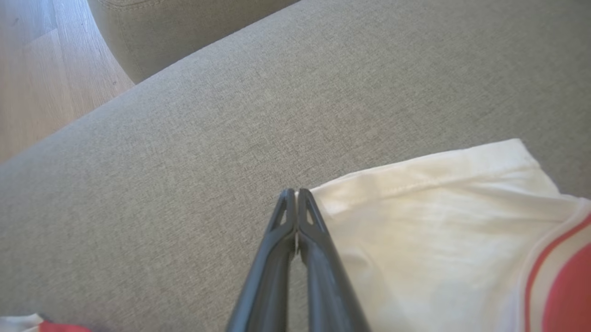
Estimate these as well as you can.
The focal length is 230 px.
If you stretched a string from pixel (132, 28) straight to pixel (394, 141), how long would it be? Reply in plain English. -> Roughly 0.32 m.
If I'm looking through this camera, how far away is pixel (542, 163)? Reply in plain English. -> It's about 0.12 m away.
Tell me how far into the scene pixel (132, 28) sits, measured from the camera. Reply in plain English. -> The depth is 0.25 m.
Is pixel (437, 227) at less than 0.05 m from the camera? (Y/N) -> N.
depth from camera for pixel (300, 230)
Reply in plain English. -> Close to 0.08 m.
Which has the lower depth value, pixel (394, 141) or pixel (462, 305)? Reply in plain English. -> Pixel (462, 305) is closest.
